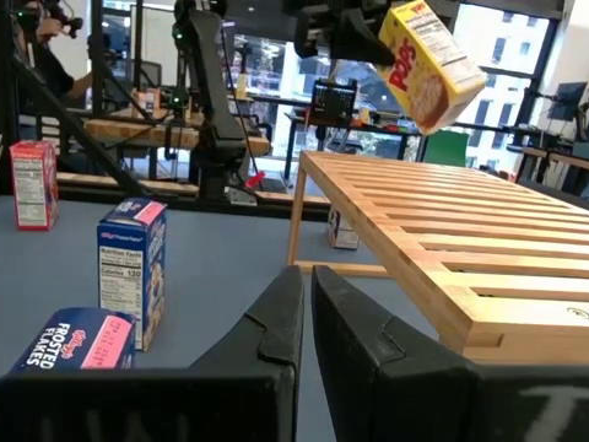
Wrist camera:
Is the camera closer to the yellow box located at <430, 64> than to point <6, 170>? Yes
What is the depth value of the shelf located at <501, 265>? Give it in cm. 21.8 cm or so.
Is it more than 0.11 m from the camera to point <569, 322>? Yes
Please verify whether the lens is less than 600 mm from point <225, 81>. No
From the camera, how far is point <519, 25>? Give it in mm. Approximately 4057 mm.
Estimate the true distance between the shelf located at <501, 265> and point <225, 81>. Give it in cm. approx 62.9 cm
